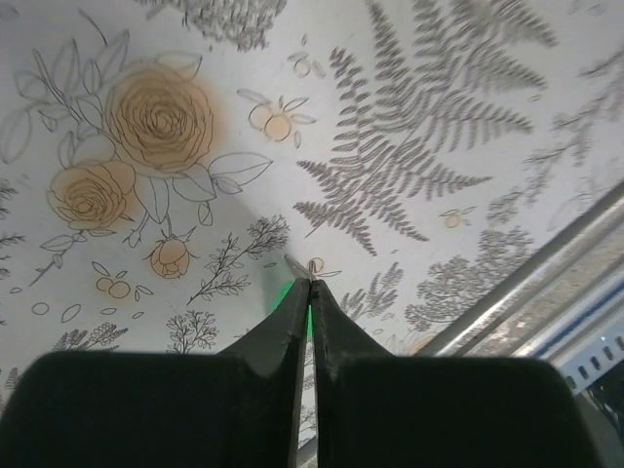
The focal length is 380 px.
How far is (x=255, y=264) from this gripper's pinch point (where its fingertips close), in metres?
0.04

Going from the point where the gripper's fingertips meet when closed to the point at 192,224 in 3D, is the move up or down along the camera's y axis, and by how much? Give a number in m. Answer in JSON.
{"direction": "up", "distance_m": 0.025}

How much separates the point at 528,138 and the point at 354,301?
118 mm

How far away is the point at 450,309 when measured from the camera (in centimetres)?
21.5

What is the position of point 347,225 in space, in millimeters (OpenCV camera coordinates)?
(15, -6, 178)

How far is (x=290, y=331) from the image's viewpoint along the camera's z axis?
9.2 centimetres

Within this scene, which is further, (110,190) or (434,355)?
(434,355)

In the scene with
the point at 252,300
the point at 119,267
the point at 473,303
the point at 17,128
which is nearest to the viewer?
the point at 17,128

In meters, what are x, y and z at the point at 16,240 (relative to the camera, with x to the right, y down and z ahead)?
(-0.116, 0.000, 0.146)

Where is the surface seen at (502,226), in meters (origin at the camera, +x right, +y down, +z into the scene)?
(0.100, -0.007, 0.200)

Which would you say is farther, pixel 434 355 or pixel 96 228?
pixel 434 355

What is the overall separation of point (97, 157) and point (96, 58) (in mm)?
34

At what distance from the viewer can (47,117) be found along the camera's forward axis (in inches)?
5.20

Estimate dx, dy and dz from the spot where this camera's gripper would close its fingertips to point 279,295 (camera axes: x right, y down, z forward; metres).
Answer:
(-0.013, 0.009, 0.035)

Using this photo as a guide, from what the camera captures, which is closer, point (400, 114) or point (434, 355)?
point (400, 114)

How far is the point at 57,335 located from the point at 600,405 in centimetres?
37.2

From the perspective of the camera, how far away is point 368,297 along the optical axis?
19.8 centimetres

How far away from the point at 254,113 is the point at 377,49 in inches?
2.17

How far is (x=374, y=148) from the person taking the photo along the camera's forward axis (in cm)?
16.6

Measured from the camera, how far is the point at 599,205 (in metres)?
0.21

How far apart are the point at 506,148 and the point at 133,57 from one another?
0.543ft

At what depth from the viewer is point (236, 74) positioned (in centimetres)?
14.1

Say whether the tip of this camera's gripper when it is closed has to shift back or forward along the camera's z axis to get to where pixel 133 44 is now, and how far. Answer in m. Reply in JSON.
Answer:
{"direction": "back", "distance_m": 0.020}

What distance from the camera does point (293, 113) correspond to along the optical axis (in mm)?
152

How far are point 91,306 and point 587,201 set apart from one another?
0.26 m

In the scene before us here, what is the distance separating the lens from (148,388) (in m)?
0.03

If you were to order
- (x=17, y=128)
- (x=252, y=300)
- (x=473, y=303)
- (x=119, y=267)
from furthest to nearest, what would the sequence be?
(x=473, y=303), (x=252, y=300), (x=119, y=267), (x=17, y=128)
